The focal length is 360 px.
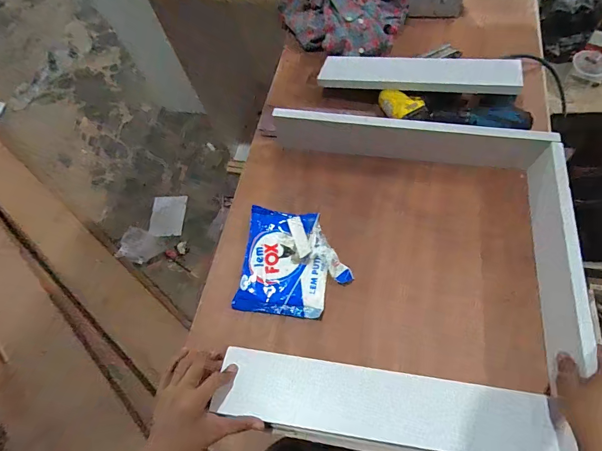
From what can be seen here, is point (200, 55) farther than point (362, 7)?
Yes

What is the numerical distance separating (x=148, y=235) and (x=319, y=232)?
1.31 metres

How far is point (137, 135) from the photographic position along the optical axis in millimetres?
2039

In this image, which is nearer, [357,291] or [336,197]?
[357,291]

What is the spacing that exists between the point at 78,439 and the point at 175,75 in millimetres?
1878

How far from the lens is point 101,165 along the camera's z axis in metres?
1.96

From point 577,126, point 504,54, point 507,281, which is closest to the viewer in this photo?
point 507,281

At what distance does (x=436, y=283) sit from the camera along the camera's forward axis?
56.9 centimetres

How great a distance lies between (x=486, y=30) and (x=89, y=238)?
181.2 centimetres

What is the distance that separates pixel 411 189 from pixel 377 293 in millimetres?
207

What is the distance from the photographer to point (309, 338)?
22.16 inches

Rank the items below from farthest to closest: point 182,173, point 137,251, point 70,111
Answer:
point 70,111 → point 182,173 → point 137,251

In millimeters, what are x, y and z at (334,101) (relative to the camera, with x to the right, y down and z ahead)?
(74, -263, 750)

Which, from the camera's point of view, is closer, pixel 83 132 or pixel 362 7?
pixel 362 7

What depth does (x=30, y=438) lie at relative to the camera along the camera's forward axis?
1.68 meters

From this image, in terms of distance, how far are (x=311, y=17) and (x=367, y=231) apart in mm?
536

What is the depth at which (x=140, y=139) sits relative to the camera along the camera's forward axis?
2.02 m

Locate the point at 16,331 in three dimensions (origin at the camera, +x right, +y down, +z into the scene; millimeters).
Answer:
(-1174, 444, 1621)

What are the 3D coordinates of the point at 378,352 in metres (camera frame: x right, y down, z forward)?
(0.123, 0.199, 0.545)

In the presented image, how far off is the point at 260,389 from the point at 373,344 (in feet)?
0.60

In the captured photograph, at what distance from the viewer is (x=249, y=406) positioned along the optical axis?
20.31 inches

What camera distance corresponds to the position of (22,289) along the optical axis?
167.2 centimetres

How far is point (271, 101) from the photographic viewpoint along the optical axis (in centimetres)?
75.7
